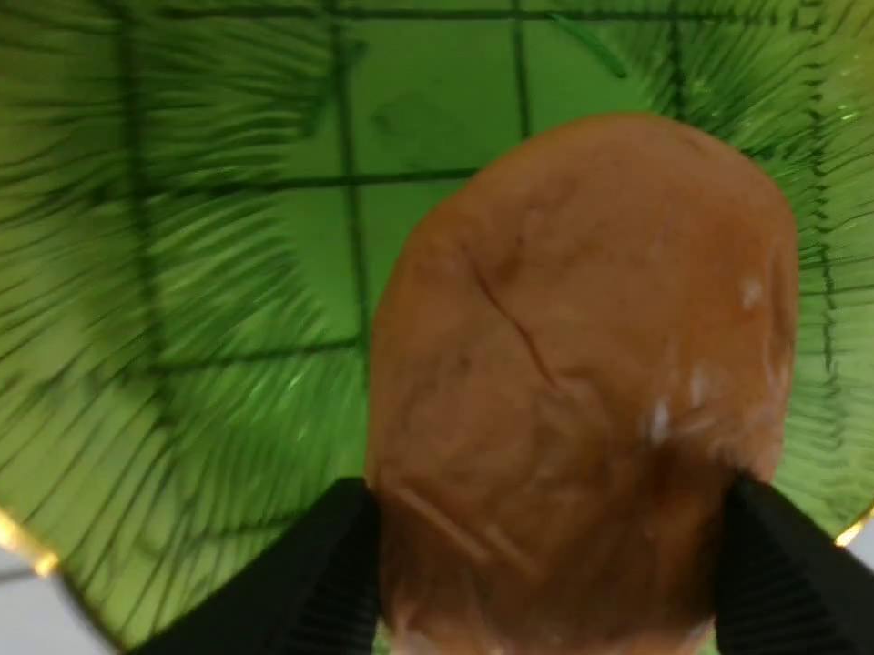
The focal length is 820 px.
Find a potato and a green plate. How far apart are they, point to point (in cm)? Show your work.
Potato: at (584, 317), depth ~ 10.0 cm
Green plate: at (174, 272), depth ~ 18.7 cm
Gap across the image ~ 8.8 cm
Depth gap = 18.7 - 10.0 = 8.7 cm
Straight-line distance = sqrt(gap across the image**2 + depth gap**2) = sqrt(8.8**2 + 8.7**2) = 12.4 cm
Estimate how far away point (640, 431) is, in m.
0.101
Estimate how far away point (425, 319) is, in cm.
10.4
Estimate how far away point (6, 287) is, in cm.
15.7
